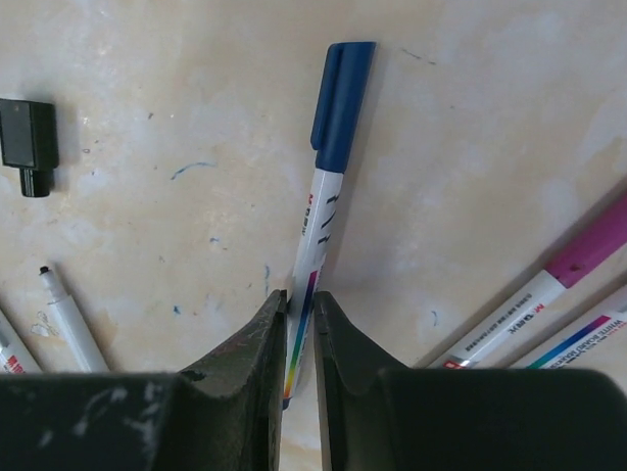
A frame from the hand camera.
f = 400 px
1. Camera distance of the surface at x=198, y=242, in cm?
Somewhere near 15.4 centimetres.
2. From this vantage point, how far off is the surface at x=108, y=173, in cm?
Somewhere near 14.9 centimetres.
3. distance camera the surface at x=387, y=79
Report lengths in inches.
5.2 inches, roughly.
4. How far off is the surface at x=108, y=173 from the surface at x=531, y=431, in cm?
They're about 15.5 centimetres apart.
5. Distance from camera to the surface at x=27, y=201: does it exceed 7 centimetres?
Yes
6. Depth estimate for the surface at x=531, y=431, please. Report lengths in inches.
1.2 inches.
